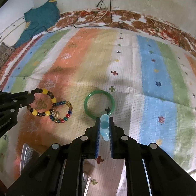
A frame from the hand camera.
> Camera-wise, the surface at 41,58 or the surface at 81,107, which is closer?
The surface at 81,107.
> camera to the surface at 90,61 distance pls
In mm, please.
291 millimetres.
> How far into the scene is the surface at 62,127, counting from the camera, in mm?
203 millimetres.
> Which is closer to where the photo was taken from, the surface at 86,77 or the surface at 73,26?
The surface at 86,77.
